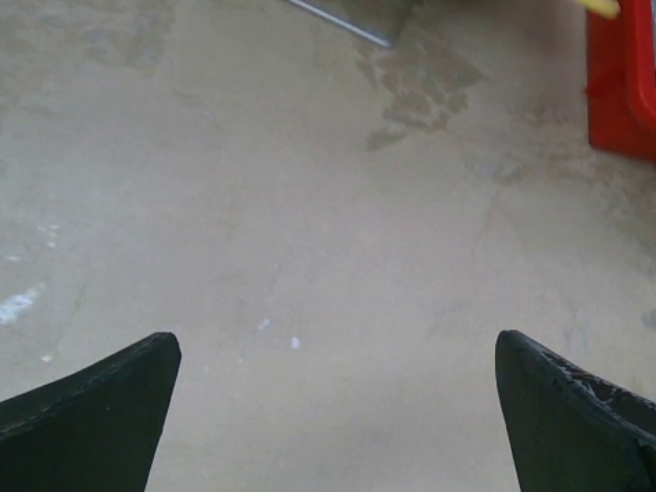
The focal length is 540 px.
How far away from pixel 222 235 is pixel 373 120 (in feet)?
0.439

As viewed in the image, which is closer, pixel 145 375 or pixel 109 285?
pixel 145 375

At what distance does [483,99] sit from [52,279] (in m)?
0.314

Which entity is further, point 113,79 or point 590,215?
point 590,215

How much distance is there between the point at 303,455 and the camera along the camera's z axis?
1.008 feet

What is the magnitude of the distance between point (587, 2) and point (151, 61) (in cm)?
26.4

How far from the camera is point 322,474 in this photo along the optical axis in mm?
306

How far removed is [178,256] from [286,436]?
124 mm

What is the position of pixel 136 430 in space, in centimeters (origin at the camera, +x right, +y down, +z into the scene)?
(-4.2, 4.1, 12.1)

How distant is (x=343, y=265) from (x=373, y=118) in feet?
0.361

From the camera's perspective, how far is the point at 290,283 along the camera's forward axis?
0.334 meters

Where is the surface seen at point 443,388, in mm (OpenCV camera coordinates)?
(73, 90, 333)

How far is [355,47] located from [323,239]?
0.490ft

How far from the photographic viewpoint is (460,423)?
0.328m

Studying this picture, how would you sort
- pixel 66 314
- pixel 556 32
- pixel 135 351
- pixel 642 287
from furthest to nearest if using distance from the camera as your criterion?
pixel 556 32, pixel 642 287, pixel 66 314, pixel 135 351

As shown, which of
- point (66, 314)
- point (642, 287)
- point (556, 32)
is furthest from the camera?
point (556, 32)

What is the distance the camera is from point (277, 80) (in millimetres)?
371

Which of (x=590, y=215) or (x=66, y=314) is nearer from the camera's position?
(x=66, y=314)

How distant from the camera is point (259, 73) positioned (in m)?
0.370

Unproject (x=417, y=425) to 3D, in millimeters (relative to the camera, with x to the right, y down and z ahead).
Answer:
(55, 110, 323)

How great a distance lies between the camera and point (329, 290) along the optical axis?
0.337 metres

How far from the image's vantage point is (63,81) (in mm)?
343

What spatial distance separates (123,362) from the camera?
11.7cm
